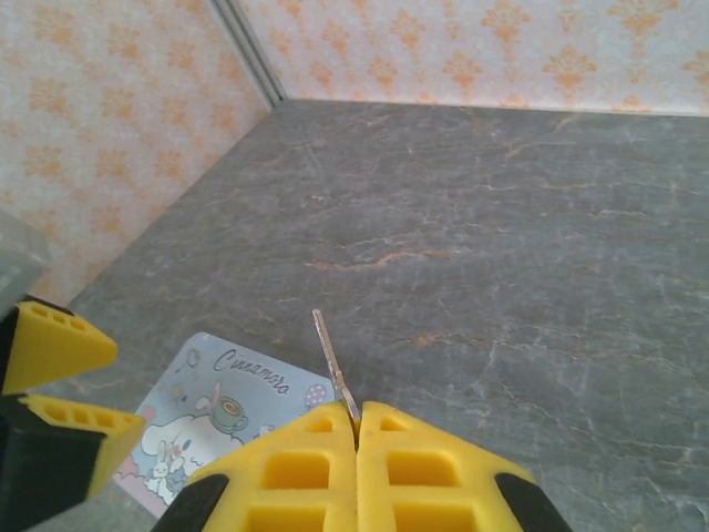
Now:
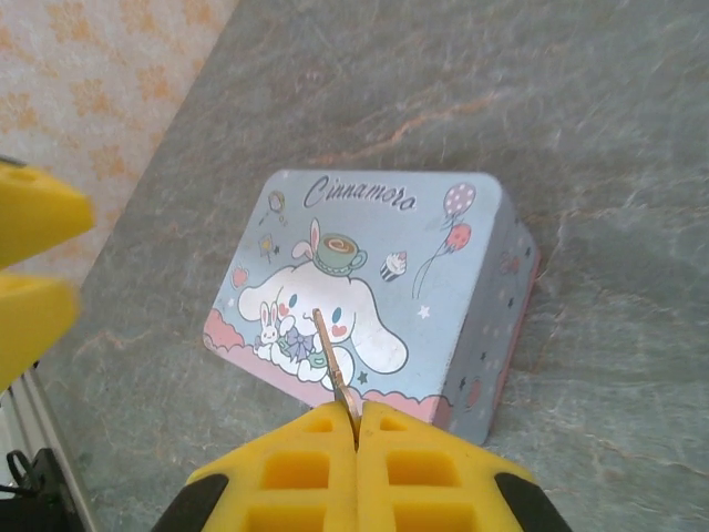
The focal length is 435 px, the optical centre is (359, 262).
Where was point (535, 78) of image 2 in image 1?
[485, 246]
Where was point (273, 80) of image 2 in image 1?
[281, 192]
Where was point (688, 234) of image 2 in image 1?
[569, 369]
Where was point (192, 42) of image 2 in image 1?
[210, 140]
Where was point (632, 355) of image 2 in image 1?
[529, 444]
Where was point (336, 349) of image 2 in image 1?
hidden
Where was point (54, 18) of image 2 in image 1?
[107, 99]
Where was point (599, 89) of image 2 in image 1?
[525, 264]
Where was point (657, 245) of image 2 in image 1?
[551, 373]
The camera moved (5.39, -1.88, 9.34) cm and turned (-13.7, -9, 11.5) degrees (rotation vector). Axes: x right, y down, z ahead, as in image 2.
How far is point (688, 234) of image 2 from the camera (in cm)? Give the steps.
Match in image 1: (569, 369)
Lens distortion: small
With the camera's turn undone = (569, 369) rotated by (13.7, 9, -11.5) degrees = (664, 214)
Parallax in x = 664 − 688 = -24 px
Pixels from centre = 664 − 359 = 305 px
Depth = (focal length × move right − pixels from centre × move ahead) ÷ parallax = (435 × 5.39 − 305 × 9.34) ÷ (-24) = (2344.65 − 2848.7) ÷ (-24) = -504.05 ÷ (-24) = 21.0 cm
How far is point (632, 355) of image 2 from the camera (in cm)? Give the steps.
Match in image 1: (529, 444)
Lens distortion: small
With the camera's turn undone = (529, 444) rotated by (13.7, 9, -11.5) degrees = (624, 297)
Parallax in y = 297 − 355 = -58 px
Pixels from centre = 297 − 262 = 35 px
Depth = (focal length × move down − pixels from centre × move ahead) ÷ parallax = (435 × (-1.88) − 35 × 9.34) ÷ (-58) = (-817.8 − 326.9) ÷ (-58) = -1144.7 ÷ (-58) = 19.7 cm
